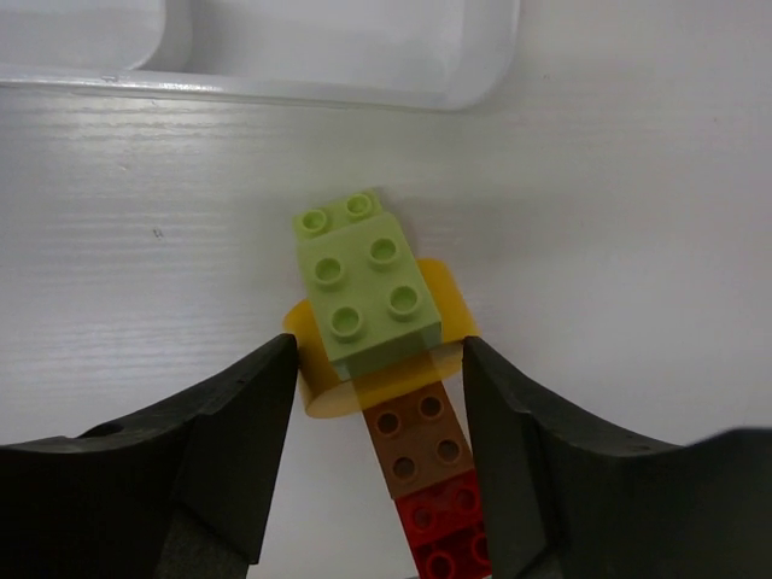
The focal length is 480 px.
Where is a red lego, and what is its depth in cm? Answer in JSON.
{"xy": [446, 507], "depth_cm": 14.5}
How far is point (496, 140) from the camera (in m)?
0.185
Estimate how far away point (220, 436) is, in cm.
8.6
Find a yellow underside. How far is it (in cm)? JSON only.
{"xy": [328, 397], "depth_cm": 14.6}
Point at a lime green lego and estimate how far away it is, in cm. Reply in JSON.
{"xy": [376, 314], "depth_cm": 12.6}
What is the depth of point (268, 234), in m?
0.179
